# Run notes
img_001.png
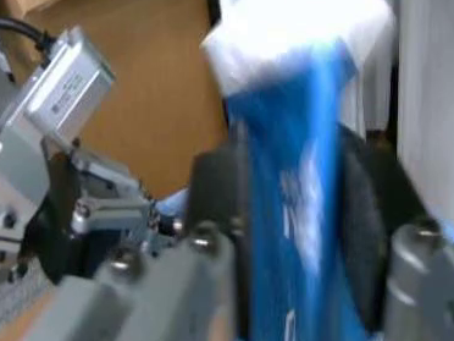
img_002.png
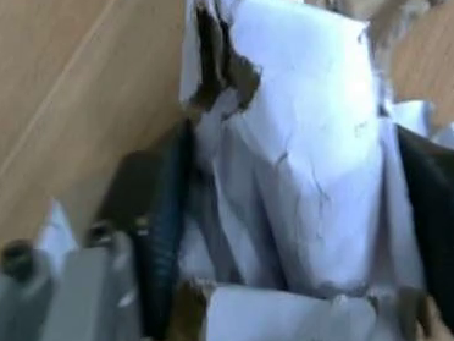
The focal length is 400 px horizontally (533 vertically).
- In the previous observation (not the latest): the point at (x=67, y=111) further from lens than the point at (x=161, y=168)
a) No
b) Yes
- a) No
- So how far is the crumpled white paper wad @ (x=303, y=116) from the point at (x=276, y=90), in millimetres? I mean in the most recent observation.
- 8 millimeters
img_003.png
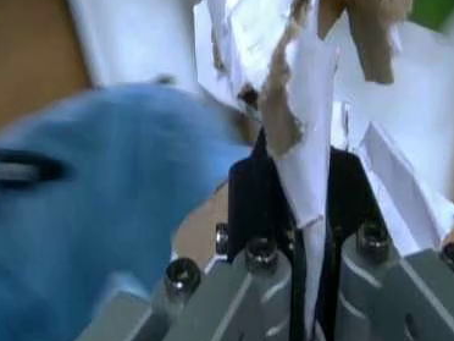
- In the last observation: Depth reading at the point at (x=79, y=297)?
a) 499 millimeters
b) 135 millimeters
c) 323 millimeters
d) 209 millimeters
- c) 323 millimeters
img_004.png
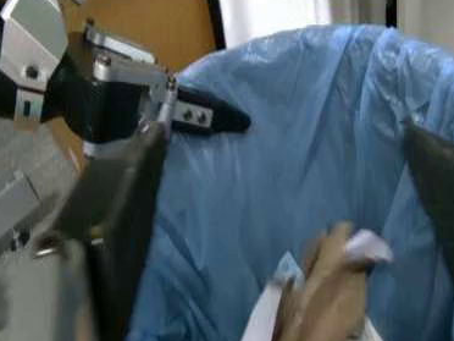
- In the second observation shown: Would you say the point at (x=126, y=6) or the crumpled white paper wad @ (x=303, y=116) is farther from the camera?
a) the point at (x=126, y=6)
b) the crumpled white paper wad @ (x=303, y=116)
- a) the point at (x=126, y=6)
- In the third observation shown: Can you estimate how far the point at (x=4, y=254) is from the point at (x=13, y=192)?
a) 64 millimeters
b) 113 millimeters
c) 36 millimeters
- c) 36 millimeters
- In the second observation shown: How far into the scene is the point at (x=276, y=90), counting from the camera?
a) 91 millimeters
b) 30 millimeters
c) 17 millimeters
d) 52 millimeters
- a) 91 millimeters
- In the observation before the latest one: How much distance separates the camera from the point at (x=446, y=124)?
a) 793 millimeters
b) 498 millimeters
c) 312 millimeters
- b) 498 millimeters
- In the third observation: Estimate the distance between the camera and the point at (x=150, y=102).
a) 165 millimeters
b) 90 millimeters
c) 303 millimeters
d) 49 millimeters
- c) 303 millimeters
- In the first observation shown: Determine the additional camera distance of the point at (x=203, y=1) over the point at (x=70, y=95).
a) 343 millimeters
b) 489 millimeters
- b) 489 millimeters
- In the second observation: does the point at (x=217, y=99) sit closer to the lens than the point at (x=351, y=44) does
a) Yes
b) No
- b) No
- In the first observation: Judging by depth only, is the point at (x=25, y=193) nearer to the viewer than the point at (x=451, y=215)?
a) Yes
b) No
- a) Yes
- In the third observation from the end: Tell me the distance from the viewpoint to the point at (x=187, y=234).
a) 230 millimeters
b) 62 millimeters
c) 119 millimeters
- c) 119 millimeters
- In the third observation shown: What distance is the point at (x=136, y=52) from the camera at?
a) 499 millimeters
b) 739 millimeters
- b) 739 millimeters
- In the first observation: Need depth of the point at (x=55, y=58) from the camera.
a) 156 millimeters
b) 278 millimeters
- b) 278 millimeters
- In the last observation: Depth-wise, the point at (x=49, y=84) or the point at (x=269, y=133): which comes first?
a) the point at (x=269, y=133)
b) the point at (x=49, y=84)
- b) the point at (x=49, y=84)
